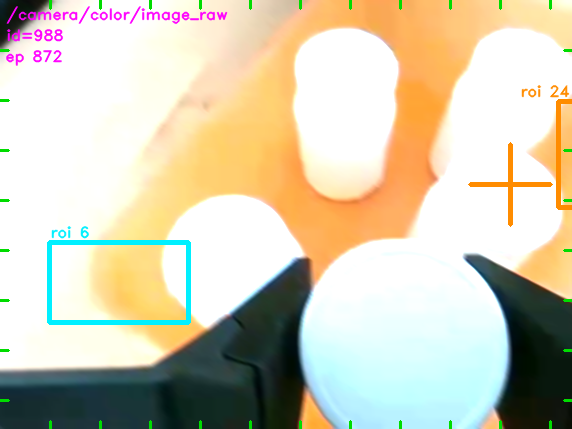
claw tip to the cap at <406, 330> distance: 0.037 m
